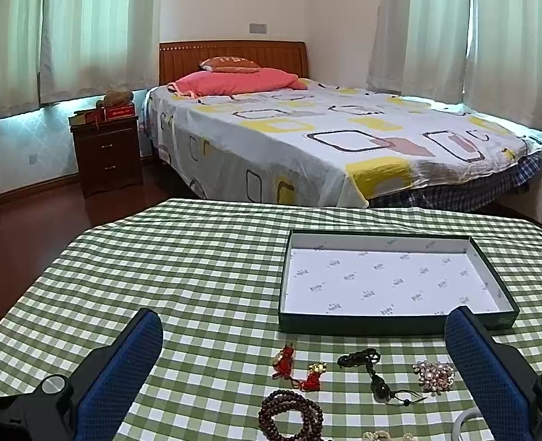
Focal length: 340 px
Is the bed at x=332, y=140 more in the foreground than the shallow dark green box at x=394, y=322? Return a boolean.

false

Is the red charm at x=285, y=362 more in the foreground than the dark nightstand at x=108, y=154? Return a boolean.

true

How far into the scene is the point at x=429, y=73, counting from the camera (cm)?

180.3 cm

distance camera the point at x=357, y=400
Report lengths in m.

0.317 m

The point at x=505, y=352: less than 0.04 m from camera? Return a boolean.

false

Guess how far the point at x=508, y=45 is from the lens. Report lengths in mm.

1318 mm

